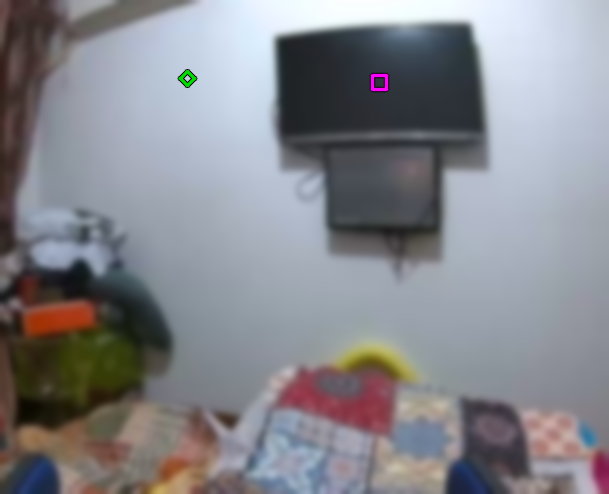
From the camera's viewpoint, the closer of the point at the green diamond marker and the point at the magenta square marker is the point at the magenta square marker.
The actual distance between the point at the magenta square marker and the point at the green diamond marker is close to 0.82 m.
